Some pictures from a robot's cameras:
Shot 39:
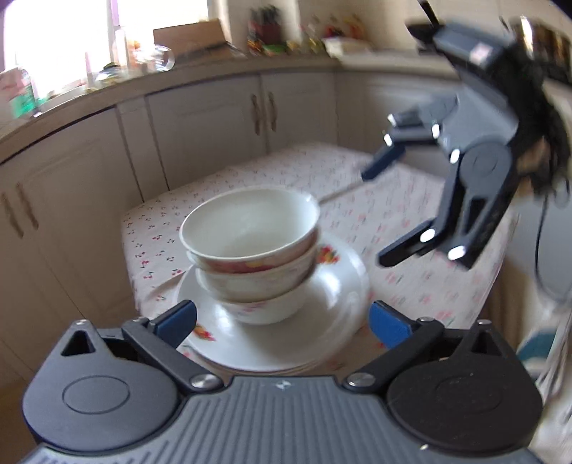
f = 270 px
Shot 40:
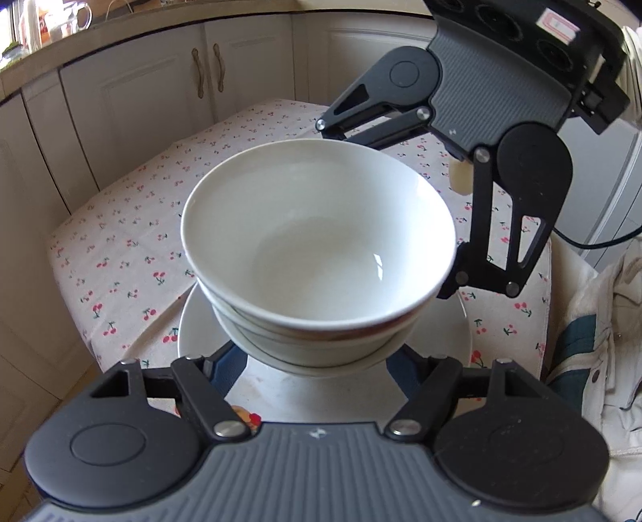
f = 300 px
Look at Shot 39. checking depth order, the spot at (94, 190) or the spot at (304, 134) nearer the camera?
the spot at (94, 190)
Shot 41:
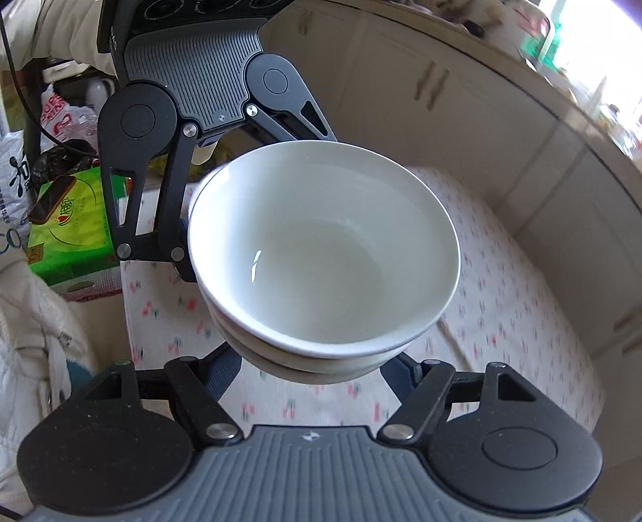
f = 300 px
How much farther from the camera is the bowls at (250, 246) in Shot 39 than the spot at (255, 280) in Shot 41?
0.104 m
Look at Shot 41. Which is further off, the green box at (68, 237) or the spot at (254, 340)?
the green box at (68, 237)
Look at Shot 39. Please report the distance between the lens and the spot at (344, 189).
0.471 m
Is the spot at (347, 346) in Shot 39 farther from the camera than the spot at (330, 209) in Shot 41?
yes
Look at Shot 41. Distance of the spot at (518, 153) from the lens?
0.537 m
